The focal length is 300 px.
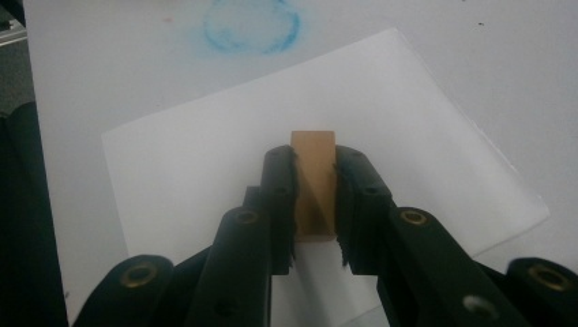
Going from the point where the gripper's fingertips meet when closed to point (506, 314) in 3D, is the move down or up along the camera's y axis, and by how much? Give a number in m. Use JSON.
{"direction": "down", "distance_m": 0.017}

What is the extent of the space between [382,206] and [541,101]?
116mm

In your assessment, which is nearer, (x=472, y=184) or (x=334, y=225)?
(x=334, y=225)

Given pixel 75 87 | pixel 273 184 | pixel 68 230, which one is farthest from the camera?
pixel 75 87

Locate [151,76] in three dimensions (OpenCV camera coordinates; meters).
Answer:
(-0.063, -0.040, 0.137)

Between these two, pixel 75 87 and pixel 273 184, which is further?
pixel 75 87

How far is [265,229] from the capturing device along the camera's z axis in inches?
2.69

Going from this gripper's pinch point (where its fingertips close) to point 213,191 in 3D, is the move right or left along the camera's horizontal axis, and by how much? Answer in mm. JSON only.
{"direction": "left", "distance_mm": 39}

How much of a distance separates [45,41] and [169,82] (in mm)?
69

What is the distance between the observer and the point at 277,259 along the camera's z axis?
0.079m

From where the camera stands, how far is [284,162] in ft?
0.303

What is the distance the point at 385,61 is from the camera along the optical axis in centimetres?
14.1

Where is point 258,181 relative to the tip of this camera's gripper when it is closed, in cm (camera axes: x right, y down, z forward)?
(-2.1, 0.1, 0.6)

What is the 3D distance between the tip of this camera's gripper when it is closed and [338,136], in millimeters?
26

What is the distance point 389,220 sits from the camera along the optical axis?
71 millimetres

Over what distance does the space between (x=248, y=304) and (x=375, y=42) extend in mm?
136

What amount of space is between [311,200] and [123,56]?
11.7cm

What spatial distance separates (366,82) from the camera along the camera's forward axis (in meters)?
0.137

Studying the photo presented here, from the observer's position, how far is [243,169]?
0.121m

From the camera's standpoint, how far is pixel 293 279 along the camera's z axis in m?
0.106

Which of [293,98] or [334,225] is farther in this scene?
[293,98]

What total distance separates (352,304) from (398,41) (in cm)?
12.2

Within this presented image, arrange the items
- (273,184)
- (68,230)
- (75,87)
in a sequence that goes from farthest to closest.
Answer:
1. (75,87)
2. (68,230)
3. (273,184)

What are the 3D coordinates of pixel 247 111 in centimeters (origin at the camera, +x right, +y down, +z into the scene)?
(-1.8, -2.3, 13.1)

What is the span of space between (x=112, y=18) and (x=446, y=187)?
0.177 meters

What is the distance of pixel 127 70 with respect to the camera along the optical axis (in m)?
0.138

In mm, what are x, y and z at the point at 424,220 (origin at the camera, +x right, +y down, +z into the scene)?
(32, 13, 70)
